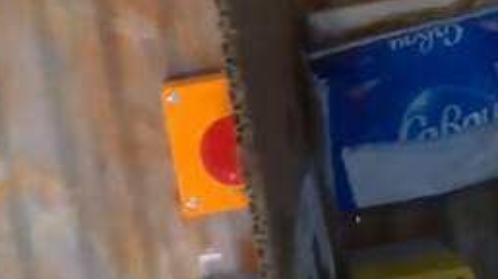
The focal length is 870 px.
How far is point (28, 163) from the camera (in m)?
0.570
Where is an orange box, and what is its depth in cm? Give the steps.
Pixel: (210, 190)
Endpoints: (192, 79), (215, 212)
Span in pixels = sqrt((215 - 192)**2 + (212 - 79)**2) = 135 px
Actual span ~ 8.0 cm
Depth = focal length * actual span / span in pixels = 870 * 8.0 / 135 = 51.6 cm
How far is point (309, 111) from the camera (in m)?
0.521
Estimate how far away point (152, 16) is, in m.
0.563
